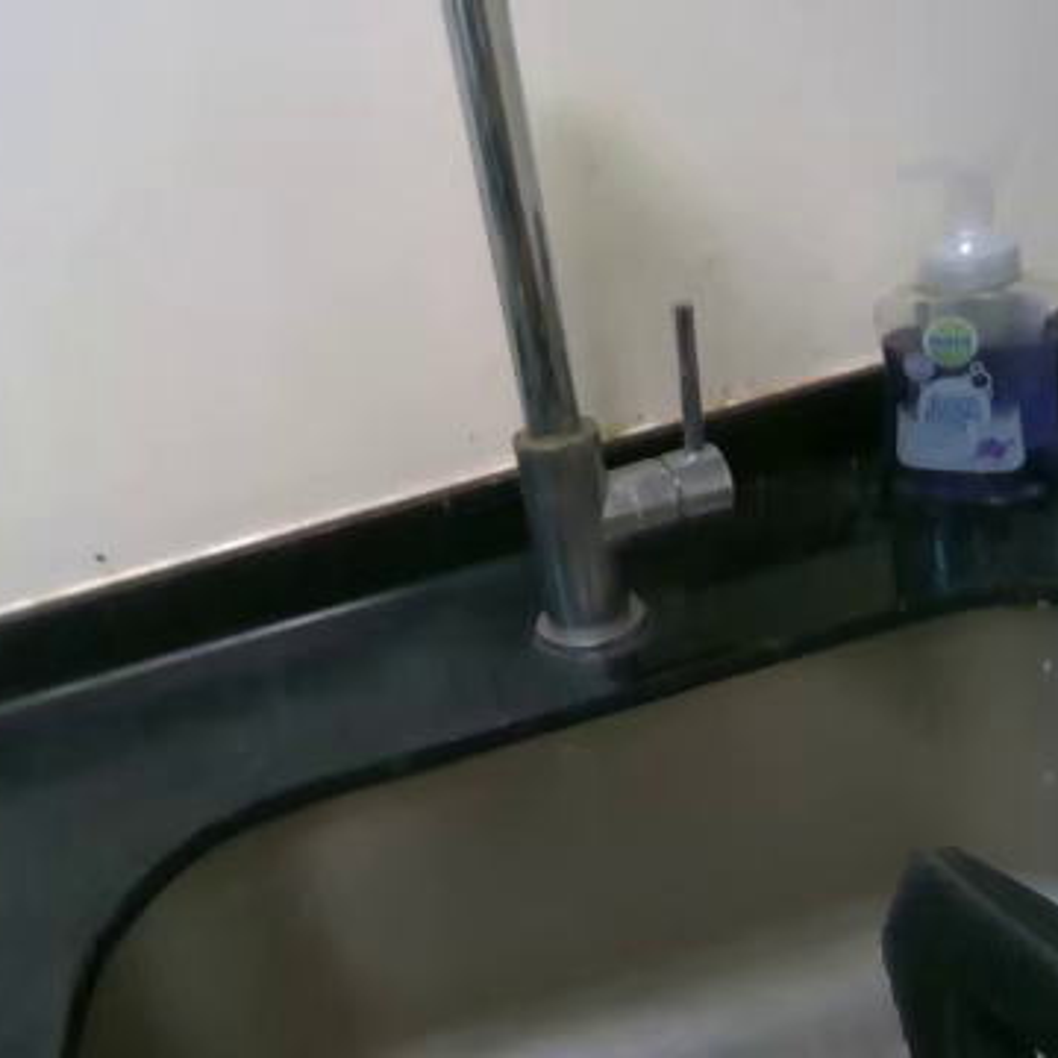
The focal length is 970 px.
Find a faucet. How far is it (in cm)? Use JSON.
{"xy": [592, 509], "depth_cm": 42.2}
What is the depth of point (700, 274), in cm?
53.1
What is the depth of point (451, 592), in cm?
51.9
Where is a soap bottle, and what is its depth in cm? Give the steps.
Position in the image: (971, 324)
Edges: (962, 499), (980, 173)
Apparent span = √((980 − 962)² + (499 − 173)²) = 326 px
Physical span ≈ 16.1 cm
Distance = focal length × physical span ÷ apparent span = 970 × 16.1 ÷ 326 = 47.9 cm
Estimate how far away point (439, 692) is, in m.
0.435
